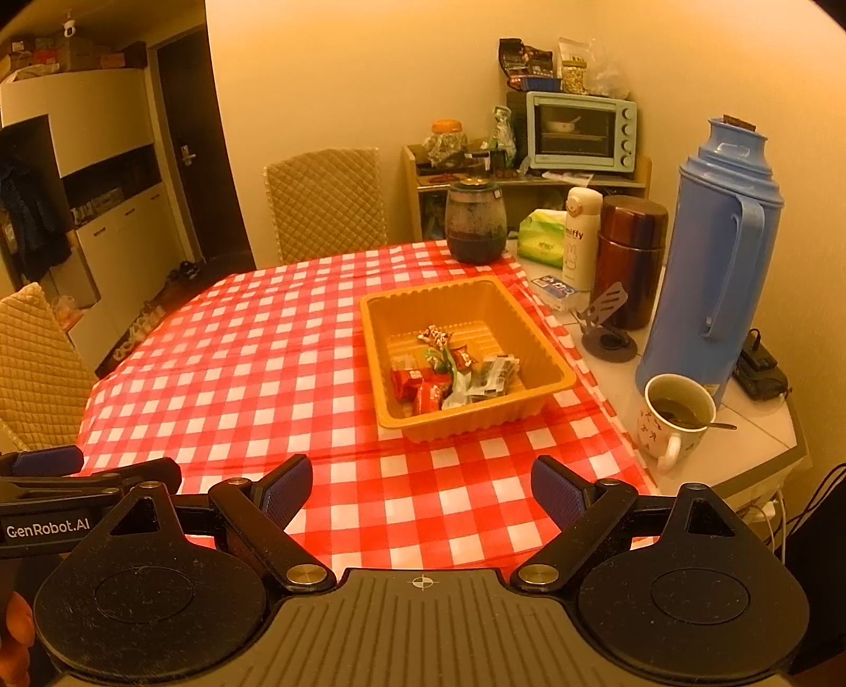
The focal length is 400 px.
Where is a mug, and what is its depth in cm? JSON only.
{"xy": [677, 404], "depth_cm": 39.0}
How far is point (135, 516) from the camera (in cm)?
6.7
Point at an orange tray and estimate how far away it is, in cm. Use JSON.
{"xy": [483, 316], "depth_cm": 61.1}
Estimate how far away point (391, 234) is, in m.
1.619
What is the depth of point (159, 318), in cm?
231.1
